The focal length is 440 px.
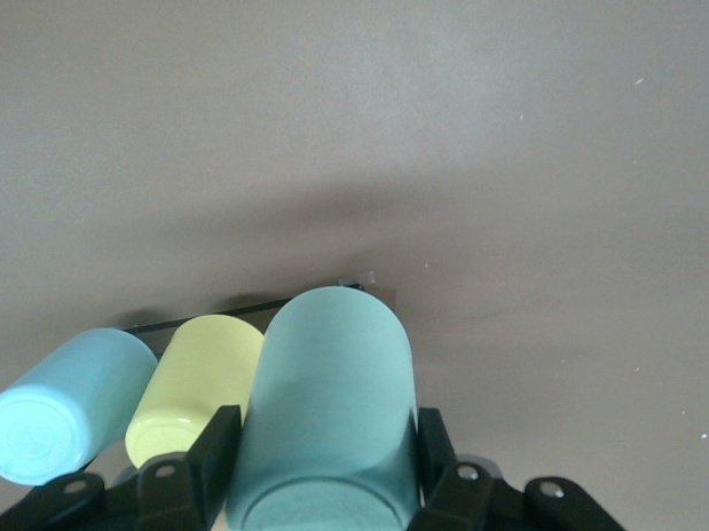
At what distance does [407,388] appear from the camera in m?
0.158

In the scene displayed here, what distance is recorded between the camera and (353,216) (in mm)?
358

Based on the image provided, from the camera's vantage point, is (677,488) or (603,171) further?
(677,488)

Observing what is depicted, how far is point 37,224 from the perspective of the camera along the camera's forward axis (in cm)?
36.7

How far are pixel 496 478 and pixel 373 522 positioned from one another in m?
0.034

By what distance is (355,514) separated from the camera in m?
0.114

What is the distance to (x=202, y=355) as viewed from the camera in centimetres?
26.3

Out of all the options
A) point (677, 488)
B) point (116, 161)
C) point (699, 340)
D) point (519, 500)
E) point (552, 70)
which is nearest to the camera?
point (519, 500)

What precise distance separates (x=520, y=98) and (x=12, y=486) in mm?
580

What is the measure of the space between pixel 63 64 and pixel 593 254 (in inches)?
17.33

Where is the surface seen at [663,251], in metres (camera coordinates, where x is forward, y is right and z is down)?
(0.357, 0.254, -0.012)

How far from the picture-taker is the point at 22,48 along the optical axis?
1.089ft

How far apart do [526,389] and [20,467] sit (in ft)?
1.207

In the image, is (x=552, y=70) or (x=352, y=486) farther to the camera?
(x=552, y=70)

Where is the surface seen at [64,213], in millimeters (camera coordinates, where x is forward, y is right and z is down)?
(364, -237, -43)

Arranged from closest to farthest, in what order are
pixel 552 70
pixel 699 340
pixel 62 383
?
1. pixel 62 383
2. pixel 552 70
3. pixel 699 340

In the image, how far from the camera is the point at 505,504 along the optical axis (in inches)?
4.20

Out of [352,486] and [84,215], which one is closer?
[352,486]

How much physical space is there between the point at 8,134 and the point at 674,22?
0.507 metres

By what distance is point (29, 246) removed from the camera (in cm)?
37.2

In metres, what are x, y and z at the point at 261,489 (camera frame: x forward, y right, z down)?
(0.114, -0.024, 0.058)

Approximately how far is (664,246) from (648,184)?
0.179 ft

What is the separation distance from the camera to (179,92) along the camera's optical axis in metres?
0.337
